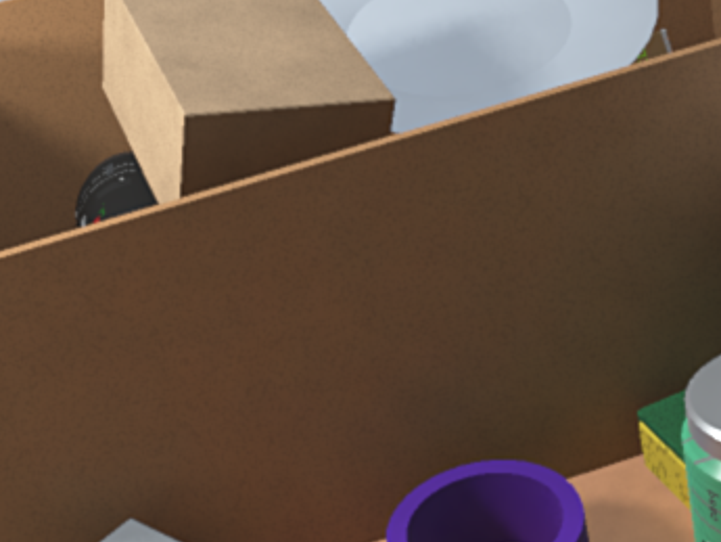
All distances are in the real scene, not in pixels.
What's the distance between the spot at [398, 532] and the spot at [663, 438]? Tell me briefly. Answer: Best guess: 14.6 cm.
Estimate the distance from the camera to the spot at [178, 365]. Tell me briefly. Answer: Roughly 69.8 cm.
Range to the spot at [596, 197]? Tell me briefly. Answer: Its depth is about 70.9 cm.
